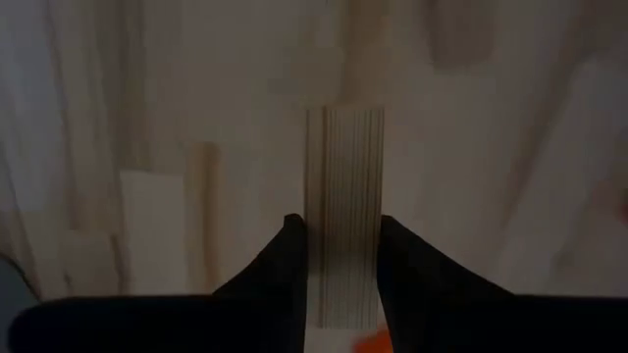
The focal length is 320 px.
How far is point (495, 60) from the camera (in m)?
0.182
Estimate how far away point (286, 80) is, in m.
0.186
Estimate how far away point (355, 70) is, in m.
0.184
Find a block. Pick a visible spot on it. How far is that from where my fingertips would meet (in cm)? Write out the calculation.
Where the fingertips would meet: at (345, 234), depth ≈ 11.0 cm
Block: at (342, 168), depth ≈ 9.4 cm
Forward = object depth − fingertip depth = 9.4 − 11.0 = -1.6 cm
Right of the fingertips ≈ -0.2 cm
Down from the fingertips ≈ -2.2 cm
Distance = √(forward² + right² + down²) = √((-1.6)² + (-0.2)² + (-2.2)²) = 2.7 cm
